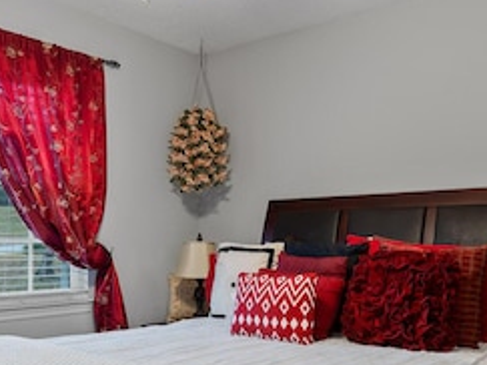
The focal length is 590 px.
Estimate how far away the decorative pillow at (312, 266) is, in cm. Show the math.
Edges: (277, 261), (347, 268)
True size ≈ 35.1 cm
Size in pixels = √((347 - 277)² + (268 - 261)²) = 70 px
Depth = focal length × true size / size in pixels = 590 × 35.1 / 70 = 295.8 cm
